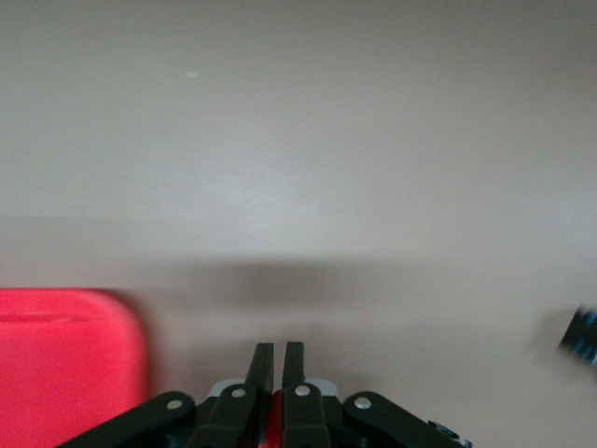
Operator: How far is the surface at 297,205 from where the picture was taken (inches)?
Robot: 9.4 inches.
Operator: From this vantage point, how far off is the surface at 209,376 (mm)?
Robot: The depth is 232 millimeters.
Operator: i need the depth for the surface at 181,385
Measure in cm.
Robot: It's 23.0 centimeters away.
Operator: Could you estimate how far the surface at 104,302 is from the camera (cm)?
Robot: The surface at 104,302 sits about 21.8 centimeters away.
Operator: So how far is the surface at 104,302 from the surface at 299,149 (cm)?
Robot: Best guess: 15.5 centimeters.
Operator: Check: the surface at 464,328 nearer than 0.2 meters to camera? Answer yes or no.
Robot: no
